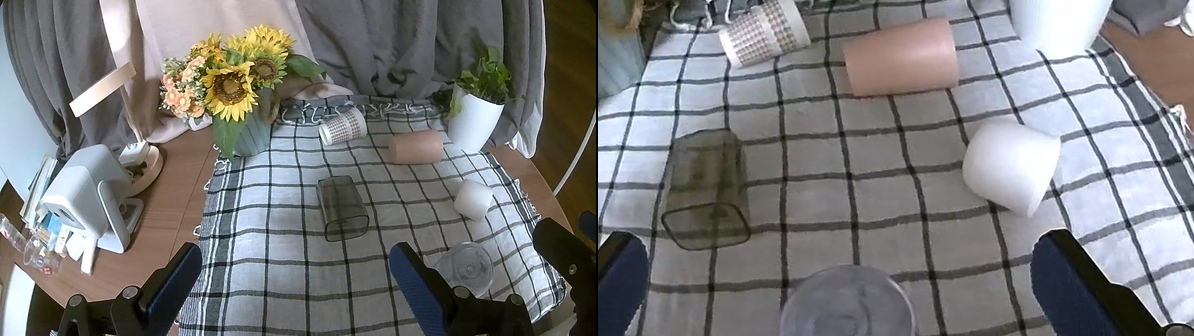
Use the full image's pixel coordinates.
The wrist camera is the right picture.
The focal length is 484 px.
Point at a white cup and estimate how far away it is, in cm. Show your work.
Pixel: (1012, 168)
Endpoints: (995, 203), (1023, 124)
Span in the image = sqrt((1023 - 995)^2 + (203 - 124)^2) = 84 px
Real span: about 6.5 cm
Distance from the camera = focal length * real span / span in the image = 484 * 6.5 / 84 = 37.5 cm
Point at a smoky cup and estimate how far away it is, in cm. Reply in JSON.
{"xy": [707, 191], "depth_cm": 35.6}
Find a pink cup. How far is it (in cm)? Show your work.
Pixel: (903, 58)
Endpoints: (846, 69), (954, 50)
Span in the image = sqrt((954 - 846)^2 + (69 - 50)^2) = 110 px
Real span: about 10.6 cm
Distance from the camera = focal length * real span / span in the image = 484 * 10.6 / 110 = 46.6 cm
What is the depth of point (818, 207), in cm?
40.4
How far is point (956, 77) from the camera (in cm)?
46.2
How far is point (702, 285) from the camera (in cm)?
36.1
